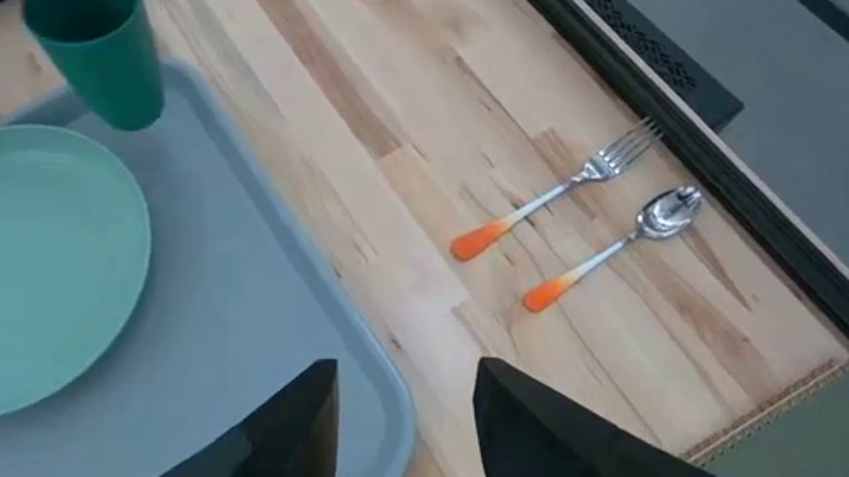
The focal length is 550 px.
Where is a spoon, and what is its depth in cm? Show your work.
Location: (670, 211)
Endpoints: (528, 307), (701, 192)
Size in the image = √((701 - 528)² + (307 - 192)²) = 208 px
Real size ≈ 17.4 cm
Depth = focal length × real size / size in the image = 550 × 17.4 / 208 = 46.0 cm
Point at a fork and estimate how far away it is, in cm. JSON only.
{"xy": [603, 167], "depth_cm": 47.6}
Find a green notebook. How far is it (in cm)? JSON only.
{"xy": [812, 447], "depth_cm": 39.0}
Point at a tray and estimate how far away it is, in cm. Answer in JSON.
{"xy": [245, 312], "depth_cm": 44.5}
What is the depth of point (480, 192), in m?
0.475
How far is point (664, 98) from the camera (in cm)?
47.4
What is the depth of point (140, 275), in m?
0.434
